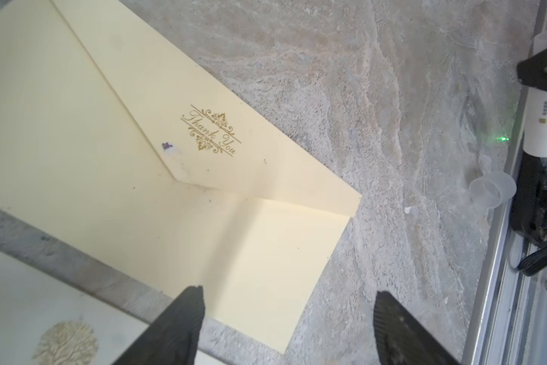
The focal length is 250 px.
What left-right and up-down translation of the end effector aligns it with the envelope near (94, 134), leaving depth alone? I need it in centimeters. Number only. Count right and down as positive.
-10.0, -3.6
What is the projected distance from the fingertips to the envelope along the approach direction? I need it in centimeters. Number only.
6.2
